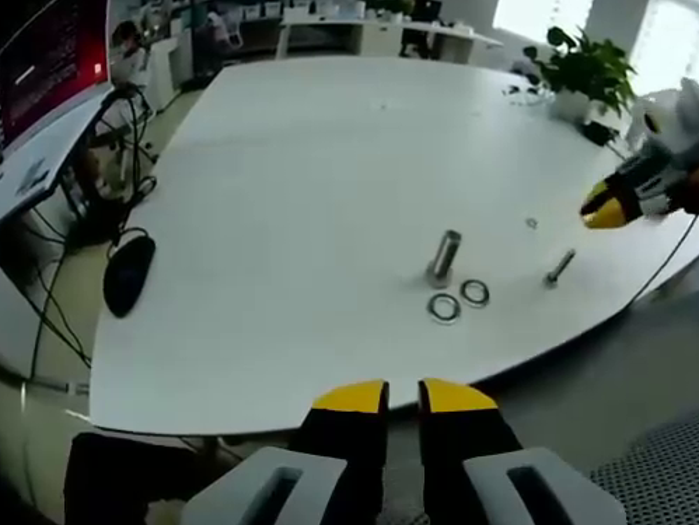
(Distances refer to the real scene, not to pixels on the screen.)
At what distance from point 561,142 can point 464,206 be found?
20.14 inches

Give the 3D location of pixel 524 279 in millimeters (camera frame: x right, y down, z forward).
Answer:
(215, 23, 321)

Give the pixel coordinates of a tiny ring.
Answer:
[531,223]

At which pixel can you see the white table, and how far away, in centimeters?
(296, 174), 44.1 centimeters

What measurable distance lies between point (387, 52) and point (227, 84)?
2.34 m

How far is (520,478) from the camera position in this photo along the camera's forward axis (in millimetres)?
54

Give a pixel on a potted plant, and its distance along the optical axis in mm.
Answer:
(587, 69), 549 mm

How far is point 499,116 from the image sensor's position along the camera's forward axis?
0.66 m

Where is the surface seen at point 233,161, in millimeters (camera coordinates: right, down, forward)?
(-207, -170, 468)

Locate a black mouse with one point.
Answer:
(129, 269)

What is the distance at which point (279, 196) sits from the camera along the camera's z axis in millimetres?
408

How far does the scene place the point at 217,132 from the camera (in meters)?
0.54

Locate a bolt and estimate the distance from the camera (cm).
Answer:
(559, 269), 30.1 cm

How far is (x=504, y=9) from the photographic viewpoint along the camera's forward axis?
255.5 centimetres

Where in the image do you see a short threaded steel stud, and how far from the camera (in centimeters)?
[446, 254], 28.5 centimeters

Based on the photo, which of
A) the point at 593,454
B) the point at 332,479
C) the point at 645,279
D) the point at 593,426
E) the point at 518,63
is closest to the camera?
the point at 332,479

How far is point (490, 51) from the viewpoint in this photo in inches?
102.28

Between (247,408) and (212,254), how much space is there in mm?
191

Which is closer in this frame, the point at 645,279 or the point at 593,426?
the point at 593,426

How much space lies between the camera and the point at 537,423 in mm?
217

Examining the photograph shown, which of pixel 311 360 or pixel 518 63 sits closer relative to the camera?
pixel 311 360

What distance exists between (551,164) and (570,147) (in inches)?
7.63

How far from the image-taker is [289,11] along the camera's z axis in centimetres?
194.5
